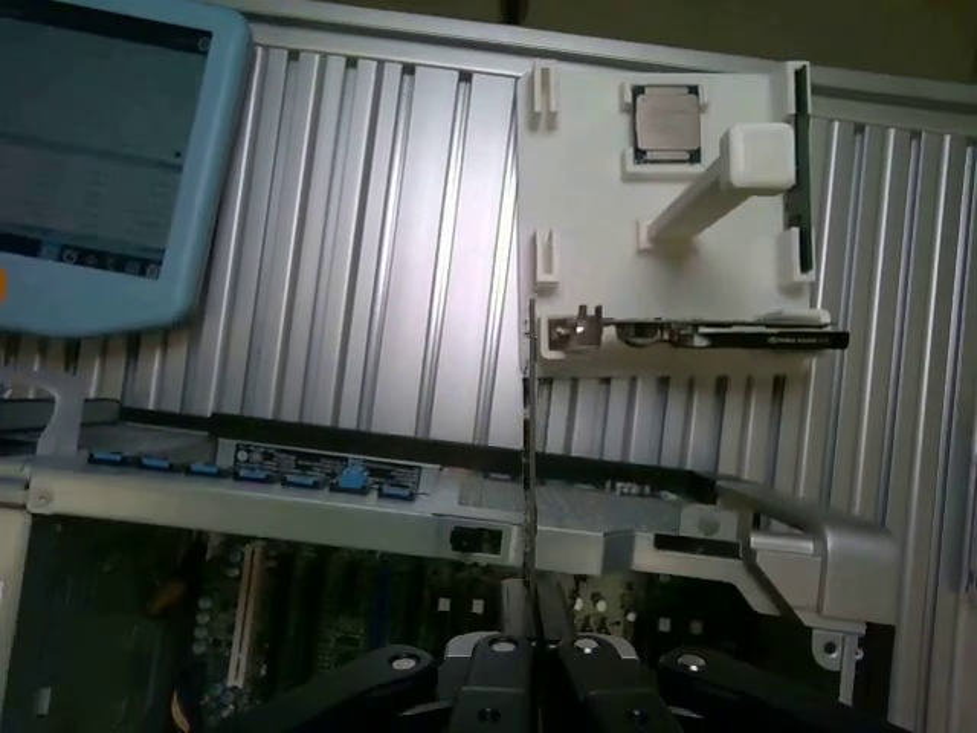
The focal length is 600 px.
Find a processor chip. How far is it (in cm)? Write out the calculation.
Location: (666, 118)
Opposite edges: (665, 86), (668, 163)
Apparent size = sqrt((668 - 665)^2 + (163 - 86)^2) = 77 px
Real size: about 5.3 cm
Distance from the camera = focal length * real size / apparent size = 600 * 5.3 / 77 = 41.3 cm
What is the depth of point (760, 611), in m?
0.25
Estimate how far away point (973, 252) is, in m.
0.42
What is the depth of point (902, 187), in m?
0.42
